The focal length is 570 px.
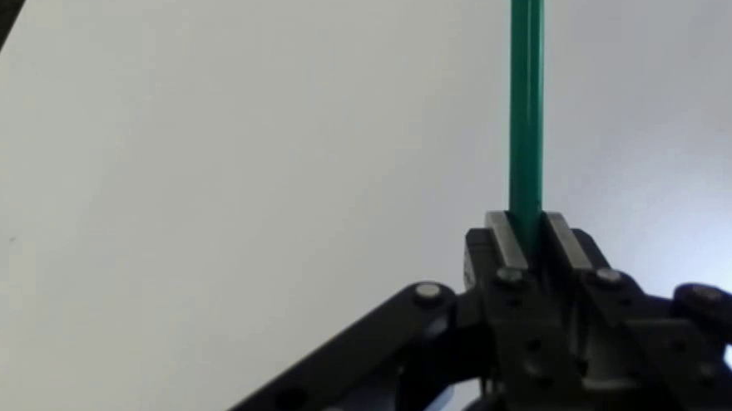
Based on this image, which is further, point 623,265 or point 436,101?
point 623,265

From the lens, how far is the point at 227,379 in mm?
447

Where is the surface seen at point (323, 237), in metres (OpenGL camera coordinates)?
(-0.030, -0.023, -0.422)

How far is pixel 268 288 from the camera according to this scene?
0.42 m

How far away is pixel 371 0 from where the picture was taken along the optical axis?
351 millimetres

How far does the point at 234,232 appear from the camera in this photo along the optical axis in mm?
390

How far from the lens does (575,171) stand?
50.0 centimetres

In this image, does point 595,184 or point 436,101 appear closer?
point 436,101

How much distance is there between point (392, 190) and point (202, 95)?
0.506 ft

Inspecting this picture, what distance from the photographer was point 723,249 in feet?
2.20

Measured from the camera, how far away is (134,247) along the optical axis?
36.7cm

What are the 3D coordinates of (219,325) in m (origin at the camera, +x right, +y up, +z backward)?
(-0.104, -0.086, -0.422)

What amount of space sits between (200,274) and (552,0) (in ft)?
1.04

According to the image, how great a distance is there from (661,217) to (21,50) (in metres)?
0.58

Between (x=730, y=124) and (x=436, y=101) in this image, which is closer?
(x=436, y=101)

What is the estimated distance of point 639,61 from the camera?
0.47 m

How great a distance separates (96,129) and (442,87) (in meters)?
0.22

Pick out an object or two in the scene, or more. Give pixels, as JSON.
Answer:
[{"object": "green hanger", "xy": [526, 66]}]
